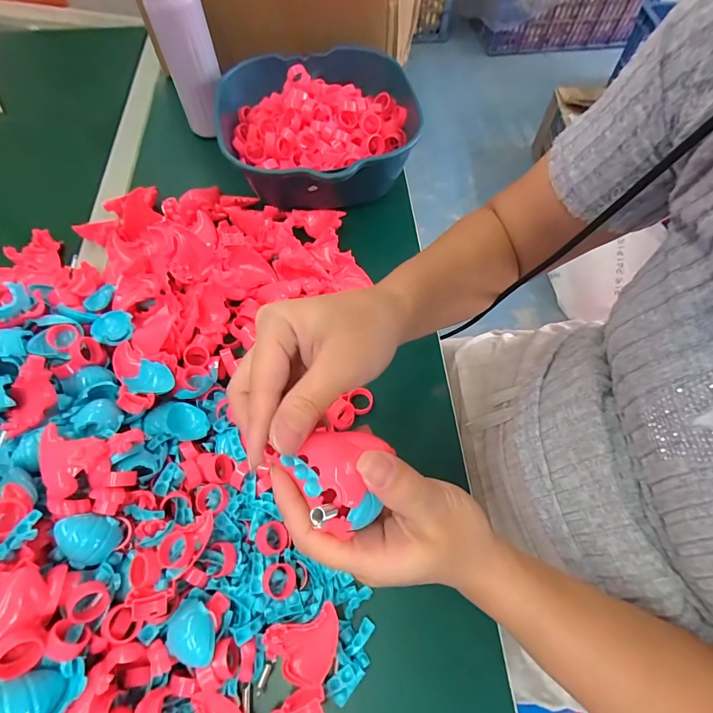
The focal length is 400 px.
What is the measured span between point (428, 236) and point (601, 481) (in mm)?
1425

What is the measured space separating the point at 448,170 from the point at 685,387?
5.474ft

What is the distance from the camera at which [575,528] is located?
323mm

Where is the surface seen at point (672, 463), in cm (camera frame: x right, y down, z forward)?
(18.4, 6.3, 23.3)

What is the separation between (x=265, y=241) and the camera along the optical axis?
489 mm

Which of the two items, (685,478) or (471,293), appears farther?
(471,293)

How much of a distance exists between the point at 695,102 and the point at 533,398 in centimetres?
24.1

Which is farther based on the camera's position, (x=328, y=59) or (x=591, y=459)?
(x=328, y=59)

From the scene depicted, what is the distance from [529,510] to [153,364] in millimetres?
385

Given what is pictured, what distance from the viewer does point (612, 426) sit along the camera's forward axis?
1.037 feet

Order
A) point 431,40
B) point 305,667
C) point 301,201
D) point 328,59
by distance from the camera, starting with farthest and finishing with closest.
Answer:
1. point 431,40
2. point 328,59
3. point 301,201
4. point 305,667

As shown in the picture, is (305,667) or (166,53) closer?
(305,667)

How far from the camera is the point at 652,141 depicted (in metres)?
0.24

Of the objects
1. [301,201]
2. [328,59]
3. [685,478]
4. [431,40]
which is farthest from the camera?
[431,40]

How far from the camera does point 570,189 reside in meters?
0.29

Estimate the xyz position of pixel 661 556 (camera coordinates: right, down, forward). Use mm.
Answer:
(214, 141, 280)

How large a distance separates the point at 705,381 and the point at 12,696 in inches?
17.81

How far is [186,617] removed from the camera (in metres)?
0.29

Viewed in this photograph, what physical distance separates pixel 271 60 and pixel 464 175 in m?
1.32

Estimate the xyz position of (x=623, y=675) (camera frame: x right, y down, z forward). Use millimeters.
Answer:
(141, 169, 209)

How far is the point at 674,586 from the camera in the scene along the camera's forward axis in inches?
10.91

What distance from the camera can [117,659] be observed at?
0.27 metres

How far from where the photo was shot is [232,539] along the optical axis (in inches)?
13.08
